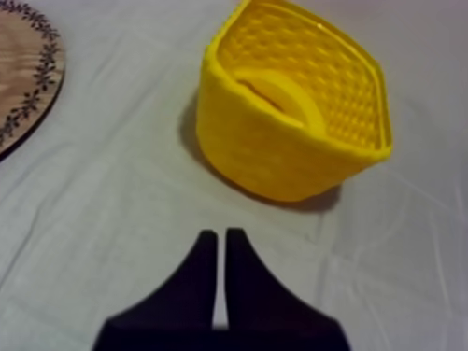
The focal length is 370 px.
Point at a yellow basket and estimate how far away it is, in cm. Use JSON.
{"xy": [293, 127], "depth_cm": 25.2}
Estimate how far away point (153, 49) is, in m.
0.408
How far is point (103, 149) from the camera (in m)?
0.307
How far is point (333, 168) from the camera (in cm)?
28.4
